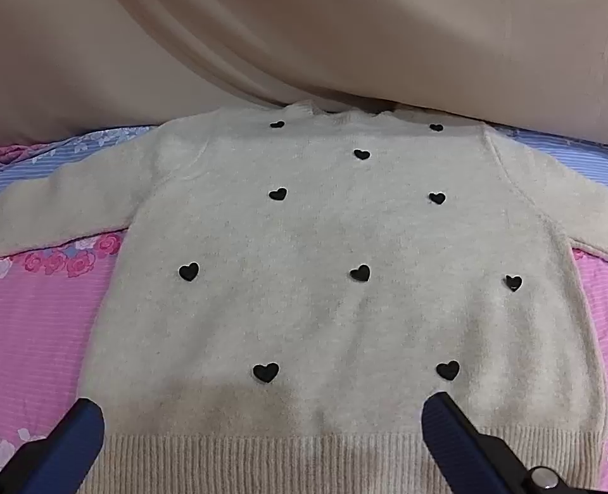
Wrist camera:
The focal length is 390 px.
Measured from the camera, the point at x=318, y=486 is 20.9 cm away.
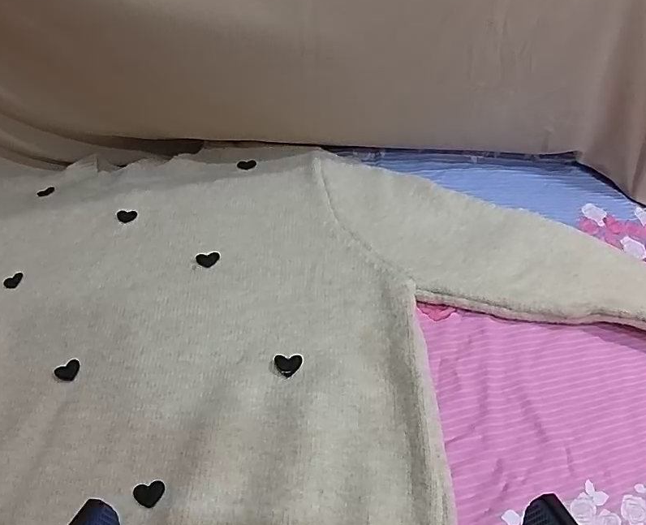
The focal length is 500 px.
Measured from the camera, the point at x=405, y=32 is 40.6 cm away.
